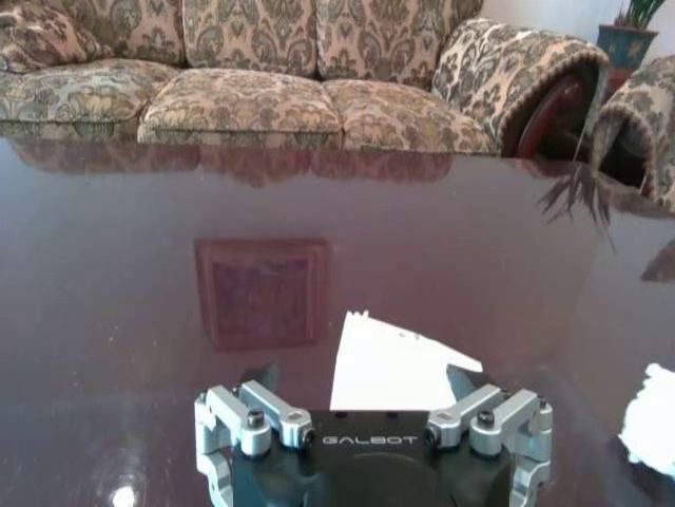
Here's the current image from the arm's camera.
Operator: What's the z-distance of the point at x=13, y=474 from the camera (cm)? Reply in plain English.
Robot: That's 21 cm.
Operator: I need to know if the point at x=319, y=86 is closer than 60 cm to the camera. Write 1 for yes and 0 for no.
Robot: 0
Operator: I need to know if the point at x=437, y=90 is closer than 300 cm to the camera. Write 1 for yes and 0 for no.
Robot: 1
